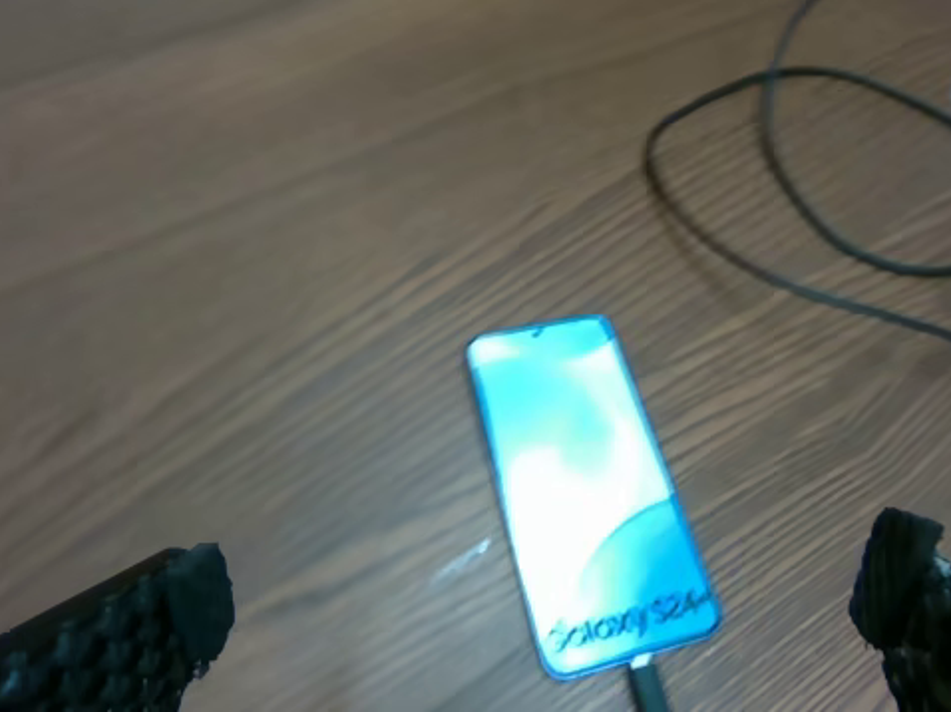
1. Teleop here, how wide is the phone at (613,579) so I can set the jaws?
(a) 7.6 centimetres (b) 3.9 centimetres
(a) 7.6 centimetres
2. What's the end-to-end length of the phone at (613,579)?
(a) 8.6 centimetres (b) 28.6 centimetres (c) 52.2 centimetres (d) 15.7 centimetres
(d) 15.7 centimetres
